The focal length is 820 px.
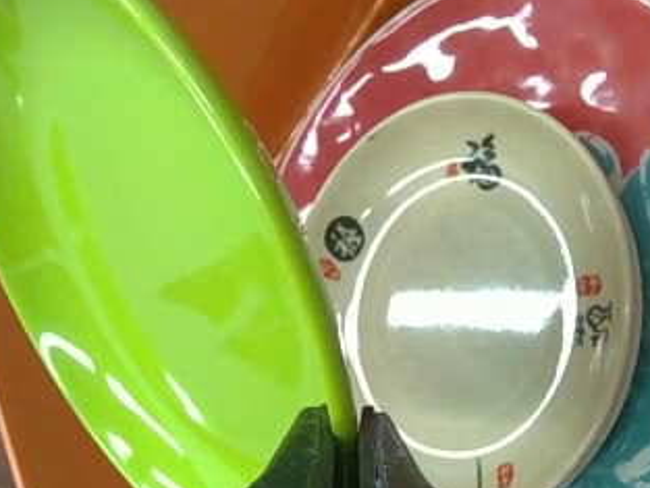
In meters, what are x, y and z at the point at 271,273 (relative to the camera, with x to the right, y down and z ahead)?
(-0.010, 0.006, 0.160)

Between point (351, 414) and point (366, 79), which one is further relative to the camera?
point (366, 79)

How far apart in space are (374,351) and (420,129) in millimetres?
84

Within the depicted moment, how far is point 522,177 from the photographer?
0.271 m

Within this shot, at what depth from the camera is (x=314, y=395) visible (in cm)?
16.0

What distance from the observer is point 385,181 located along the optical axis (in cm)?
31.5

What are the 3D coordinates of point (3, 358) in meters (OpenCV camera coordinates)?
(-0.119, 0.043, 0.303)

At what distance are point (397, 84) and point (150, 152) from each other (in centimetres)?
16.5

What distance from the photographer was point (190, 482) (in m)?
0.205

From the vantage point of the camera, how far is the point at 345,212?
32.6cm

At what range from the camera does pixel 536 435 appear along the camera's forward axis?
0.825 feet

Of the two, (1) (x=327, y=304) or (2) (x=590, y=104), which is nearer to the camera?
(1) (x=327, y=304)

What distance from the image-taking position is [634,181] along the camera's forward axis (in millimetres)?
257

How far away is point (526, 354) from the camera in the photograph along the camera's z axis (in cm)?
26.3

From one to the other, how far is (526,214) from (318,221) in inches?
3.61

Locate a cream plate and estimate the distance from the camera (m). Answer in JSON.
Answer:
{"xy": [476, 308], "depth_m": 0.280}

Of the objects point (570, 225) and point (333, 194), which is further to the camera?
point (333, 194)

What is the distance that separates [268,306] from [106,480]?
154 millimetres
